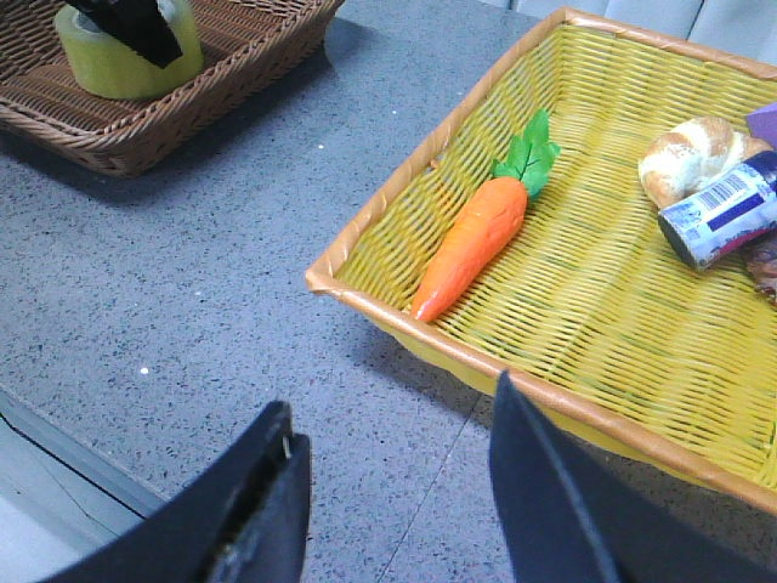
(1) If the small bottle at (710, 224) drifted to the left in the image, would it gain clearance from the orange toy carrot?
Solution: no
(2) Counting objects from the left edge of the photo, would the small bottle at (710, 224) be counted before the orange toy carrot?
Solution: no
